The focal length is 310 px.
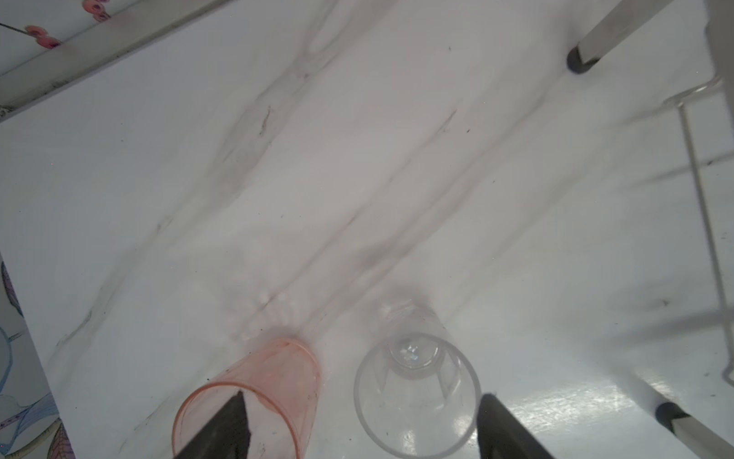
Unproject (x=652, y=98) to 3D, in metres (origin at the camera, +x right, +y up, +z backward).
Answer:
(0.179, 0.077, -0.197)

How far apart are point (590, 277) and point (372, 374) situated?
6.53 inches

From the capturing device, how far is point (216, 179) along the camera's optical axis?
0.237m

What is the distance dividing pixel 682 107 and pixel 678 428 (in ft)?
0.614

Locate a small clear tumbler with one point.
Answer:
[414,400]

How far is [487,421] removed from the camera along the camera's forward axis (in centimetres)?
8.8

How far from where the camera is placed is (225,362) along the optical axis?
0.806 feet

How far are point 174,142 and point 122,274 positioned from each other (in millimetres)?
113

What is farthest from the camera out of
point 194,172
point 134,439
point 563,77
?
point 134,439

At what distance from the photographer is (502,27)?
20.5cm

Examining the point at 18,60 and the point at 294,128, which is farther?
the point at 18,60

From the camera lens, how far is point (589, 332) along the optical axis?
0.210 metres

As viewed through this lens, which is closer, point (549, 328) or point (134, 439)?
point (549, 328)

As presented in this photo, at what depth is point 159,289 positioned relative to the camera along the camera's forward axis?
249mm

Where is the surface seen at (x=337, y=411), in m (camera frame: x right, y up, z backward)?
(-0.023, -0.133, -0.236)

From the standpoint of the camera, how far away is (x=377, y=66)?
0.217 metres

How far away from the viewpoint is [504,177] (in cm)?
21.1

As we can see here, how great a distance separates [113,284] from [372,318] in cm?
21.8

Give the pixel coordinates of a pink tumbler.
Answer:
(283,375)
